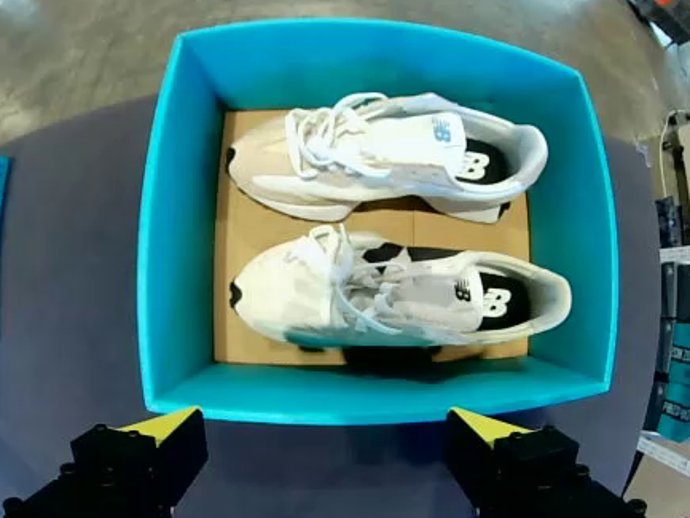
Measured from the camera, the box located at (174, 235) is 23.7 centimeters away.
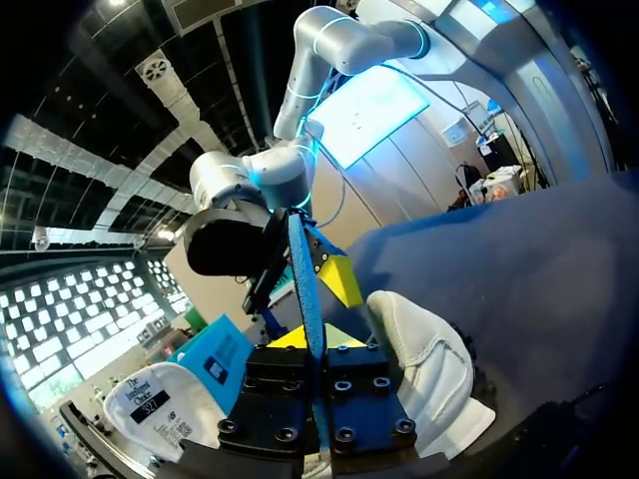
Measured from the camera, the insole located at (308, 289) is 10.5 centimeters away.
